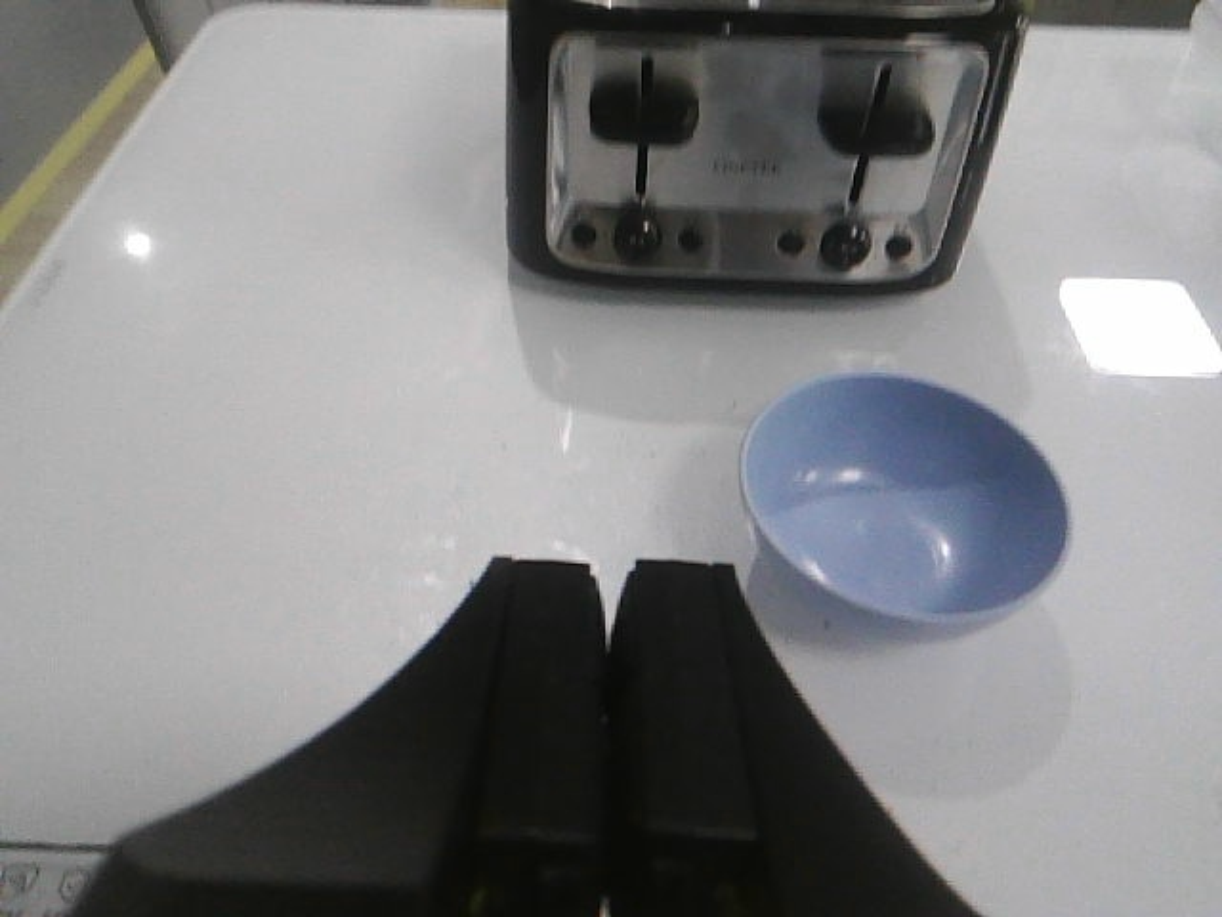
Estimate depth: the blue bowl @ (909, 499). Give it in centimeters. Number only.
44.9

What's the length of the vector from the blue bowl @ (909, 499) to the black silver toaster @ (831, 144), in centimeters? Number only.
18.2

